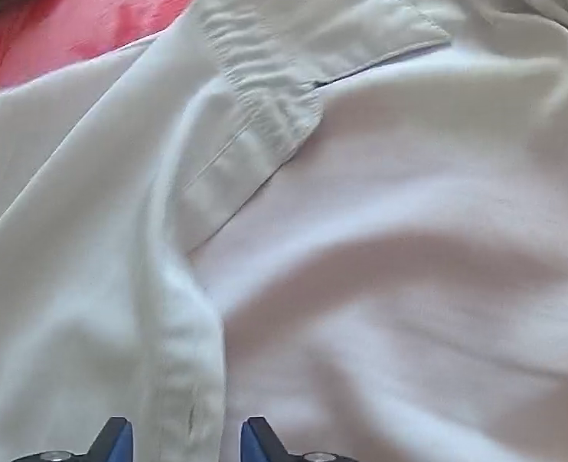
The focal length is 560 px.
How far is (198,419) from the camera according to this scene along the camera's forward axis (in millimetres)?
193

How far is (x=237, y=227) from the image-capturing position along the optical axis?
235 millimetres

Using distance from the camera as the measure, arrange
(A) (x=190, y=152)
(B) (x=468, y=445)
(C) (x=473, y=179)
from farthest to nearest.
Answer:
(A) (x=190, y=152) → (C) (x=473, y=179) → (B) (x=468, y=445)

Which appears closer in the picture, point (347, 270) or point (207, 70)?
point (347, 270)

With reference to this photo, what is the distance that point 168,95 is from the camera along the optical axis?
26.8cm

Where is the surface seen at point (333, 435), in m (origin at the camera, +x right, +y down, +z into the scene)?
(0.018, 0.069, 0.188)

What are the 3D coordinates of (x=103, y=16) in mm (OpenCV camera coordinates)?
(-110, -142, 343)

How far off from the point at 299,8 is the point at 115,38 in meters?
0.121

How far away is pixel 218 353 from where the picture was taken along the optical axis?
0.652 ft

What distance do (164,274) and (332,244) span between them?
0.066 meters

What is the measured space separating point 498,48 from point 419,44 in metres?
0.035

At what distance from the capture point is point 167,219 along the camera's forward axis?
9.31 inches

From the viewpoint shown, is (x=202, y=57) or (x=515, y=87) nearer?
(x=515, y=87)

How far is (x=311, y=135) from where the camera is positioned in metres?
0.243

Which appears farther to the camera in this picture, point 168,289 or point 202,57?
point 202,57

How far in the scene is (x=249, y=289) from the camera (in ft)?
0.724

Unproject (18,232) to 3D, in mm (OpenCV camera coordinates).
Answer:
(-129, -2, 263)

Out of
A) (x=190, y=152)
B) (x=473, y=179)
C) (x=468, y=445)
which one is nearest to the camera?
(x=468, y=445)

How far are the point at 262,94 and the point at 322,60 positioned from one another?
32 millimetres

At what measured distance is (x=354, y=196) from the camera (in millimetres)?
224

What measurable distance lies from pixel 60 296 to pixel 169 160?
0.257ft

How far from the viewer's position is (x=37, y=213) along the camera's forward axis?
0.264 metres
